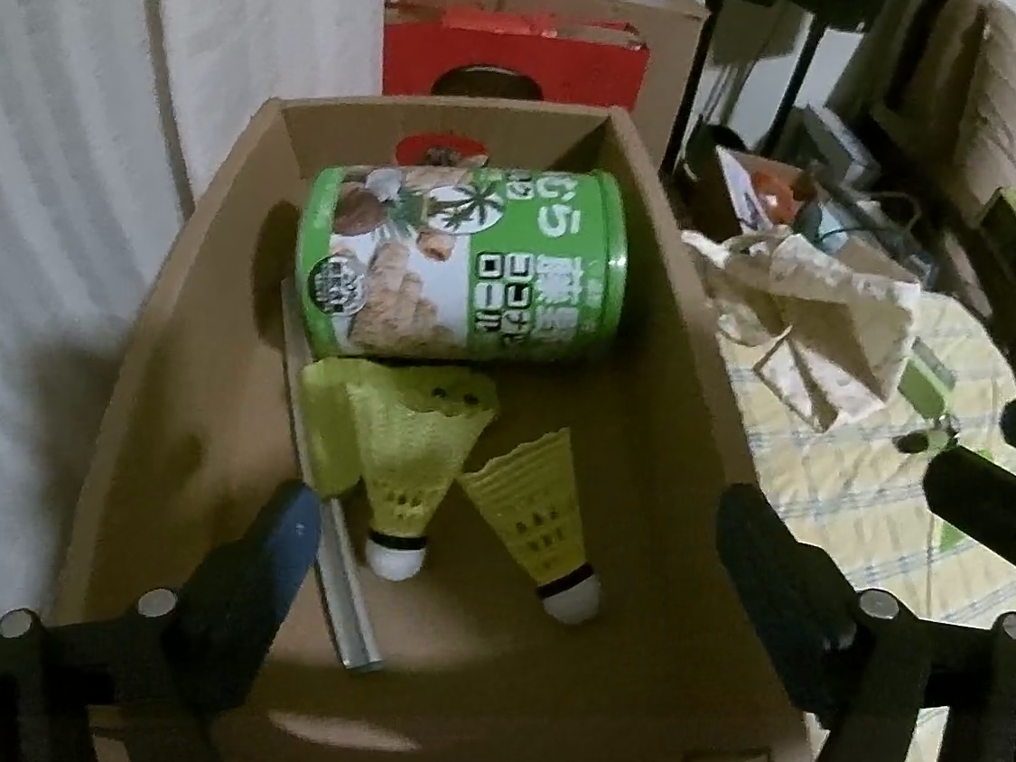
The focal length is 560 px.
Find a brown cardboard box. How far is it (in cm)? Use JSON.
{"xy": [503, 723], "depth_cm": 19.1}
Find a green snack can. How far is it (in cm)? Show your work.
Pixel: (413, 262)
Opposite edges: (296, 260), (625, 267)
Apparent size = √((625 - 296)² + (267 - 260)²) = 329 px
True size ≈ 14.3 cm
Distance = focal length × true size / apparent size = 560 × 14.3 / 329 = 24.3 cm
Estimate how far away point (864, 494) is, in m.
0.283
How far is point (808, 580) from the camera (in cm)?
7.5
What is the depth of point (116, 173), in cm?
22.4
